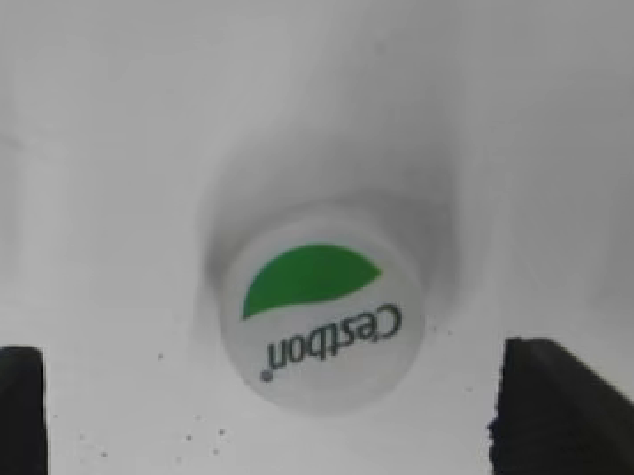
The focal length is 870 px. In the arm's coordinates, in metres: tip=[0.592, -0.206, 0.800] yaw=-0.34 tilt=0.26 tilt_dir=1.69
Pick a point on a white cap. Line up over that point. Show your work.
White cap: pixel (323, 312)
Where the gripper would land: (279, 390)
Offset right in the image ≈ 0.006 m
Offset up in the image ≈ 0.012 m
Image right, in the arm's axes = (cos(yaw), sin(yaw)) = (cos(-0.34), sin(-0.34)) = (0.943, -0.333)
Image up, in the arm's axes = (-sin(yaw), cos(yaw)) = (0.333, 0.943)
Move = offset right × image right + offset up × image up = 0.006 × (0.943, -0.333) + 0.012 × (0.333, 0.943) = (0.010, 0.009) m
New position = tip + move = (0.592, -0.206) + (0.010, 0.009) = (0.602, -0.197) m
Length of the move = √(0.010² + 0.009²) = 0.013 m
Lined up before moving (within 0.02 m)? 0.013 < 0.02, so yes
